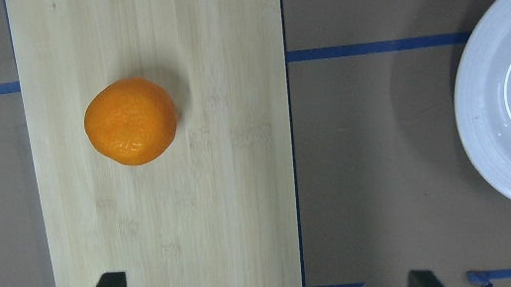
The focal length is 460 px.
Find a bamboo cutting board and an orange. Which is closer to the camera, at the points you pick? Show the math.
Bamboo cutting board: pixel (197, 223), depth ≈ 44.5 cm
Orange: pixel (131, 116), depth ≈ 35.6 cm
Depths: 35.6 < 44.5
Closer to the camera: orange
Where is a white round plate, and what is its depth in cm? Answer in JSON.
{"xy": [498, 79], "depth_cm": 40.9}
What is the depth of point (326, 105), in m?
0.432
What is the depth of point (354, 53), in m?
0.423
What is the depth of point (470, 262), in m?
0.460
